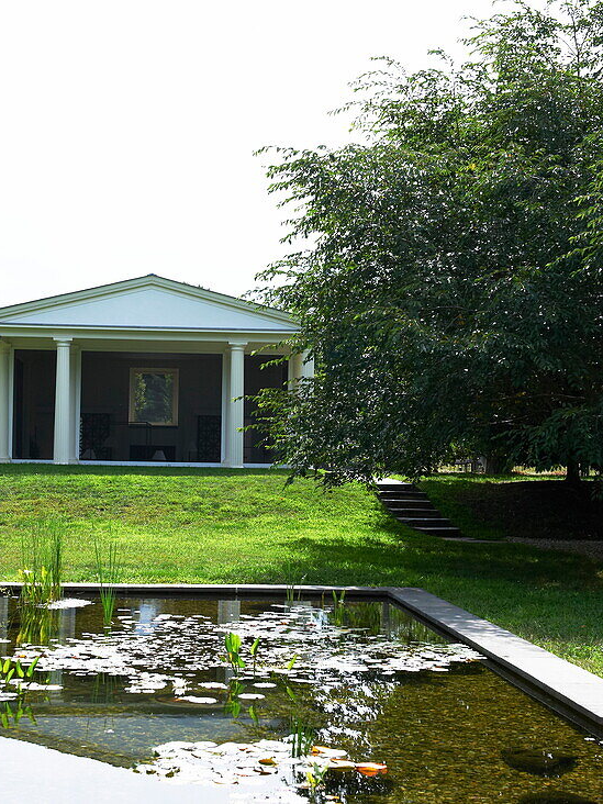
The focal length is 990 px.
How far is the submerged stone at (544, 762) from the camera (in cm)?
390.6
